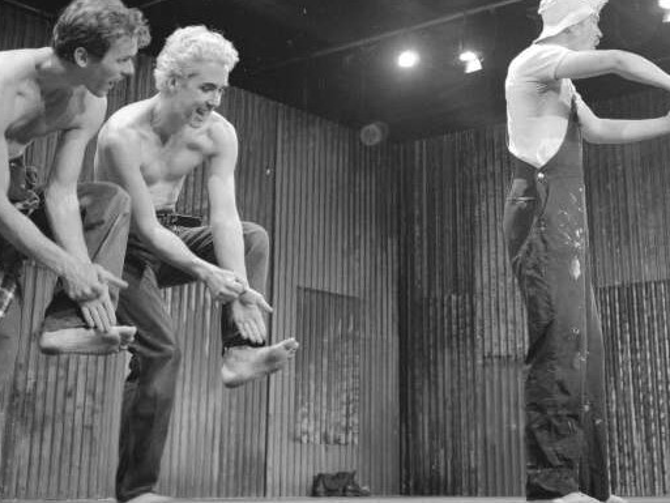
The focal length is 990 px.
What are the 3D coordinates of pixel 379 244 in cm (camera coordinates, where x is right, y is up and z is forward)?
(44, 7, 977)

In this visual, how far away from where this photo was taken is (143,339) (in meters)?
3.02

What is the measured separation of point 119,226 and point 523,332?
629 cm

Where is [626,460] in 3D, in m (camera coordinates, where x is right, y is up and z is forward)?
(2.40, -1.72, 8.09)

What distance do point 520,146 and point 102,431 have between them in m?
4.85

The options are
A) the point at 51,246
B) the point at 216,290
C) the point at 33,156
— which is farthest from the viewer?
the point at 33,156

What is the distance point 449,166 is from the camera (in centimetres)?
965

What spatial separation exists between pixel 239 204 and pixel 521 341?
9.10 feet

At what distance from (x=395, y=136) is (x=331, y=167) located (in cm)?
88

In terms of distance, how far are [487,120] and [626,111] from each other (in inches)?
53.6

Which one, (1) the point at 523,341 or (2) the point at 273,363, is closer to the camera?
(2) the point at 273,363

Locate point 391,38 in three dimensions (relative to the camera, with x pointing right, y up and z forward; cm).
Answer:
(48, 180, 826)

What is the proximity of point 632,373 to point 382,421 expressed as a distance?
2427mm

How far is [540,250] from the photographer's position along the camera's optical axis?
3233 millimetres

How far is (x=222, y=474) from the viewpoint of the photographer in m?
8.02

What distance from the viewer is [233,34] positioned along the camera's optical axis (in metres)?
8.13

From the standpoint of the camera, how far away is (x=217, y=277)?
119 inches

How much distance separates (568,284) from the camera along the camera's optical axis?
3.17 m

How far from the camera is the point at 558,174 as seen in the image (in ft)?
10.9

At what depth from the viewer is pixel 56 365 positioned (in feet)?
23.5

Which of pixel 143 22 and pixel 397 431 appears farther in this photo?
pixel 397 431

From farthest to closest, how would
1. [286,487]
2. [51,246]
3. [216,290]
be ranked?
1. [286,487]
2. [216,290]
3. [51,246]

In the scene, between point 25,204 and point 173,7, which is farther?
point 173,7
